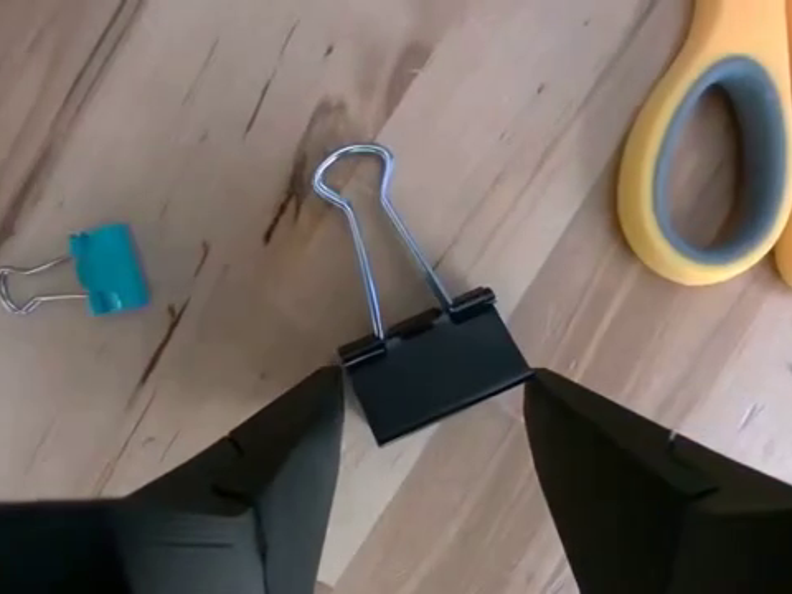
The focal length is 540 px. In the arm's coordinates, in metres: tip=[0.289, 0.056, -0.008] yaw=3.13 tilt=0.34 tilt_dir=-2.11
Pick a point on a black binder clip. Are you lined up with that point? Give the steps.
Black binder clip: at (439, 378)
Spot straight below the gripper: (441, 387)
Error right in the picture ~ -0.002 m
Error up in the picture ~ 0.003 m
Picture right, in the arm's axes = (cos(yaw), sin(yaw)) = (cos(3.13), sin(3.13)) = (-1.000, 0.012)
Picture up, in the arm's axes = (-sin(yaw), cos(yaw)) = (-0.012, -1.000)
Move = error right * picture right + error up * picture up = -0.002 * (-1.000, 0.012) + 0.003 * (-0.012, -1.000) = (0.002, -0.003) m
Target = tip + move = (0.289, 0.056) + (0.002, -0.003) = (0.291, 0.053) m
Length of the move = sqrt(0.002**2 + (-0.003)**2) = 0.004 m
Lined up (within 0.02 m)? 0.004 < 0.02, so yes
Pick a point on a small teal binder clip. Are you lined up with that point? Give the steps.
Small teal binder clip: at (83, 282)
Spot straight below the gripper: (441, 387)
Error right in the picture ~ -0.068 m
Error up in the picture ~ 0.021 m
Picture right, in the arm's axes = (cos(yaw), sin(yaw)) = (cos(3.13), sin(3.13)) = (-1.000, 0.012)
Picture up, in the arm's axes = (-sin(yaw), cos(yaw)) = (-0.012, -1.000)
Move = error right * picture right + error up * picture up = -0.068 * (-1.000, 0.012) + 0.021 * (-0.012, -1.000) = (0.068, -0.022) m
Target = tip + move = (0.289, 0.056) + (0.068, -0.022) = (0.357, 0.034) m
Length of the move = sqrt(0.068**2 + (-0.022)**2) = 0.071 m
Lined up (within 0.02 m)? 0.071 >= 0.02, so no
